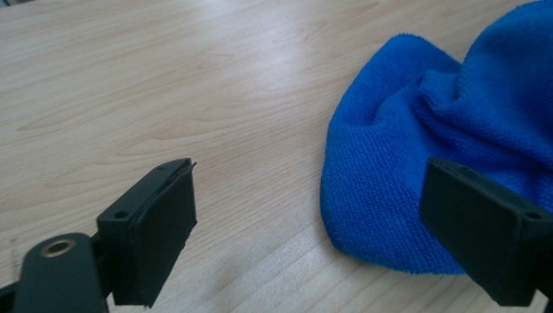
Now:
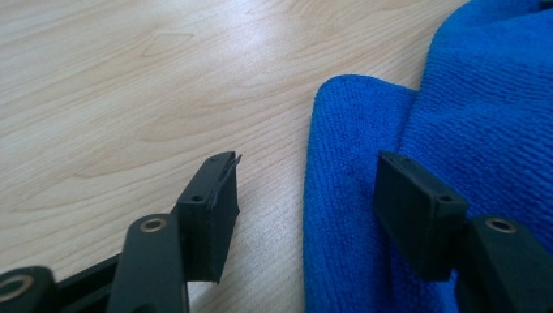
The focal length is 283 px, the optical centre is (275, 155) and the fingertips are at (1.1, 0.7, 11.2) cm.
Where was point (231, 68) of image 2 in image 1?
[258, 78]
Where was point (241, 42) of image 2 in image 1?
[268, 61]
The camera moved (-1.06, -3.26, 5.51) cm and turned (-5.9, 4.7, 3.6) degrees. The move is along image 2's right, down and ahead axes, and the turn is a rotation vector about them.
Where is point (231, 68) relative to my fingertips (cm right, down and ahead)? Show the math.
Match in image 1: (258, 78)
Lens distortion: small
With the camera's turn undone = (258, 78) rotated by (5.9, -4.7, -3.6) degrees = (228, 47)
Disparity in y = 47 - 68 = -21 px
Pixels from centre = 47 - 155 = -108 px
Depth = (focal length * move down - pixels from centre * move ahead) / disparity = (283 * (-3.26) - (-108) * 5.51) / (-21) = (-922.58 - (-595.08)) / (-21) = -327.5 / (-21) = 15.6 cm
Right of the camera = (x - centre x) * depth / focal length = (231 - 275) * 15.6 / 283 = -2.4 cm
Down from the camera = (y - centre y) * depth / focal length = (68 - 155) * 15.6 / 283 = -4.8 cm
From the fingertips = (right, down, depth) - fingertips = (-2.4, -4.8, 15.6) - (1.1, 0.7, 11.2) = (-3.5, -5.5, 4.4) cm
Would closing now pinch that exact spot? no
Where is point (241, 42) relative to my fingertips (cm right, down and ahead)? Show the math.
Match in image 1: (268, 61)
Lens distortion: small
With the camera's turn undone = (268, 61) rotated by (5.9, -4.7, -3.6) degrees = (237, 28)
Disparity in y = 28 - 42 = -14 px
Pixels from centre = 28 - 155 = -127 px
Depth = (focal length * move down - pixels from centre * move ahead) / disparity = (283 * (-3.26) - (-127) * 5.51) / (-14) = (-922.58 - (-699.77)) / (-14) = -222.81 / (-14) = 15.9 cm
Right of the camera = (x - centre x) * depth / focal length = (241 - 275) * 15.9 / 283 = -1.9 cm
Down from the camera = (y - centre y) * depth / focal length = (42 - 155) * 15.9 / 283 = -6.3 cm
From the fingertips = (right, down, depth) - fingertips = (-1.9, -6.3, 15.9) - (1.1, 0.7, 11.2) = (-3.0, -7.0, 4.7) cm
Would closing now pinch that exact spot? no
